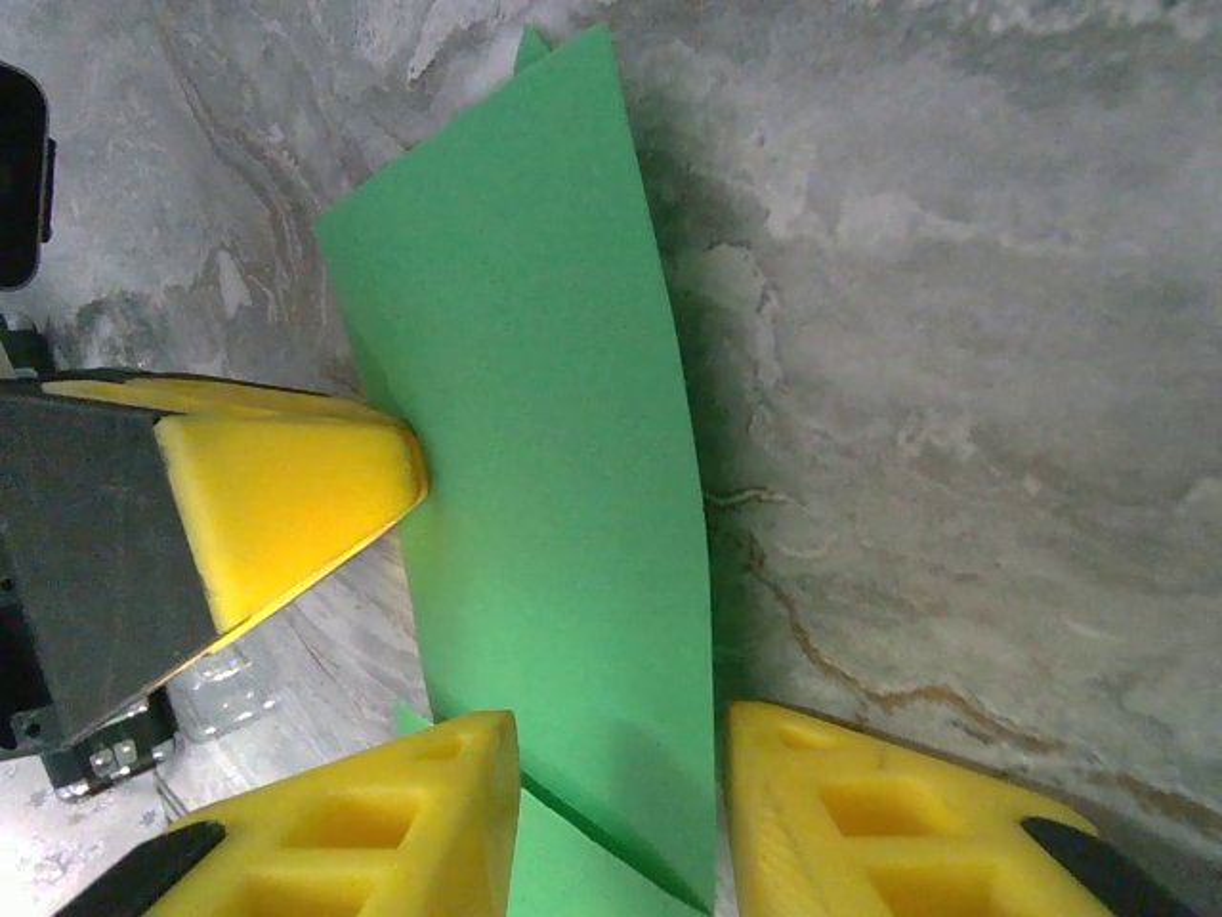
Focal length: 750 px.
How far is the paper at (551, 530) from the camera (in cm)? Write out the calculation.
Real size ~ 11.8 cm
Edge pixels: (460, 117), (625, 859)
Size in pixels = sqrt((625 - 460)**2 + (859 - 117)**2) = 760 px
Distance from the camera = focal length * real size / size in pixels = 750 * 11.8 / 760 = 11.6 cm
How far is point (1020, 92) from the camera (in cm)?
5.9
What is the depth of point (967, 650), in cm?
7.5
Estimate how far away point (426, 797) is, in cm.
7.0
